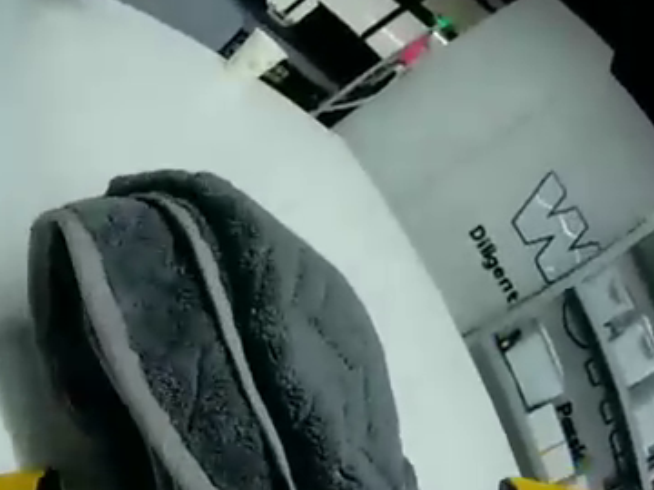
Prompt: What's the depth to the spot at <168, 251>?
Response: 9.7 centimeters

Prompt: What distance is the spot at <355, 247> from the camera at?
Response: 50.5 centimeters

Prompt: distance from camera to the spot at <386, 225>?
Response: 75.5 centimeters

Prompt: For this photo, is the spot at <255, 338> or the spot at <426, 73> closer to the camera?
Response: The spot at <255, 338>

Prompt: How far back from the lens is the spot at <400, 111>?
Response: 249.8 centimeters

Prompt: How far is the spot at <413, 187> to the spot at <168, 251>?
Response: 254.0 centimeters

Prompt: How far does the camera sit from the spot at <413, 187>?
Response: 252.8 centimeters

